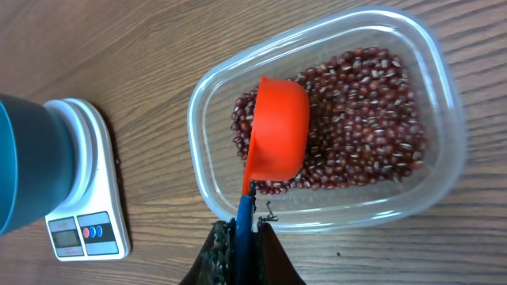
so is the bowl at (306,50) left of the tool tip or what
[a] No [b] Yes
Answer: a
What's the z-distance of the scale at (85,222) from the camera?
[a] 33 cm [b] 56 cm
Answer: a
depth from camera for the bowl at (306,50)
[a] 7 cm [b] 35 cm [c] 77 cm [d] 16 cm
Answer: d
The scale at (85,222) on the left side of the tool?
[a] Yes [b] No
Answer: a
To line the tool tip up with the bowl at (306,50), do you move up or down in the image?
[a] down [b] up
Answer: b
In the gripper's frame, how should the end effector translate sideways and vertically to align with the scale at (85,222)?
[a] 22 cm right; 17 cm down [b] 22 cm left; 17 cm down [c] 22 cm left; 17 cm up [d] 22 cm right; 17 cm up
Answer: b
